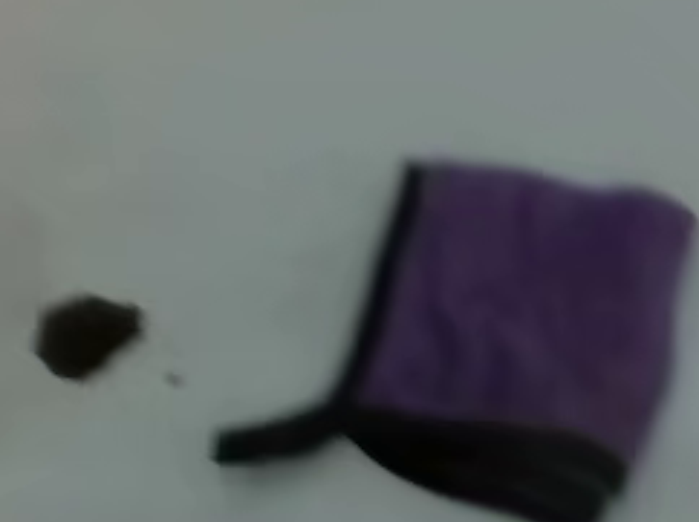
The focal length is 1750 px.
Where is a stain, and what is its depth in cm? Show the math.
Location: (85, 333)
Edges: (36, 337), (137, 337)
Size in the image = 137 - 36 = 101 px
True size ~ 3.6 cm
Depth = focal length * true size / size in the image = 1750 * 3.6 / 101 = 62.4 cm
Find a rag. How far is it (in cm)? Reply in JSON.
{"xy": [524, 338], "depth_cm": 58.6}
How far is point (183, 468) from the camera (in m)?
0.59
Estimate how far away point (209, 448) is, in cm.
59.1
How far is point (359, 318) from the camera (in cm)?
60.6
